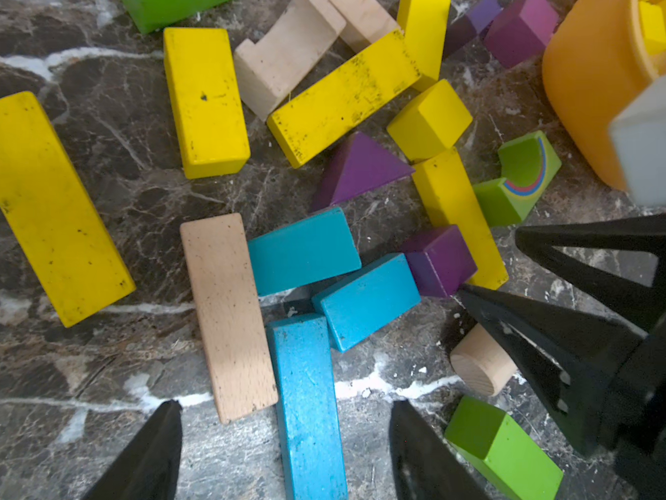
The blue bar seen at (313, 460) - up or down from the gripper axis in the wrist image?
To aim directly at the blue bar seen at (313, 460), the end effector must shift, in its own camera frame, down.
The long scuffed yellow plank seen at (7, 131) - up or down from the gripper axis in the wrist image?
To aim directly at the long scuffed yellow plank seen at (7, 131), the end effector must shift, in its own camera frame, up.
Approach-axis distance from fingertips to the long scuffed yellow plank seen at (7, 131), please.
The gripper's remaining advance to be level with the long scuffed yellow plank seen at (7, 131) is 7.5 cm.
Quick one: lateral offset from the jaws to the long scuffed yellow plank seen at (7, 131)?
The left-right offset of the long scuffed yellow plank seen at (7, 131) with respect to the end effector is 11.2 cm to the left.
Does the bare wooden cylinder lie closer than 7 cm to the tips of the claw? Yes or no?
No
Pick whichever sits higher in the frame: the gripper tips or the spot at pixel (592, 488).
The gripper tips are higher in the frame.
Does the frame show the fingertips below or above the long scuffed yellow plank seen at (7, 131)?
In the frame, the fingertips are below the long scuffed yellow plank seen at (7, 131).
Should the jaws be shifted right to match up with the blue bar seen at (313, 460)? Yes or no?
Yes
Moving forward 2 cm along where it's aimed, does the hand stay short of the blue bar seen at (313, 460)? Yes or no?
Yes
